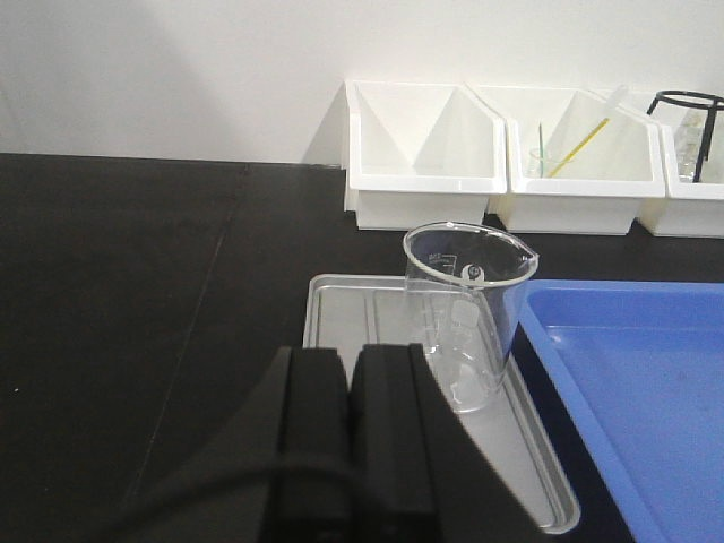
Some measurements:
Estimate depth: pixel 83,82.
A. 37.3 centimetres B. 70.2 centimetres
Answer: B.
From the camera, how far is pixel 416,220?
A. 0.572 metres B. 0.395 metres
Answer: A.
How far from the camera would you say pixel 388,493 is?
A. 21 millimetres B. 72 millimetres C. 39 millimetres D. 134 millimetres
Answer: B.
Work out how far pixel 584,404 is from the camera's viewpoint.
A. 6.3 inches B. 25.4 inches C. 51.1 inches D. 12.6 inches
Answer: D.
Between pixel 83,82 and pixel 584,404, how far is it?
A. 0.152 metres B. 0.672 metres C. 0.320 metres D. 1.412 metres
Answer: B.
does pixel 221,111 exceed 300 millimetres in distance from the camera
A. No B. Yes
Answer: B.
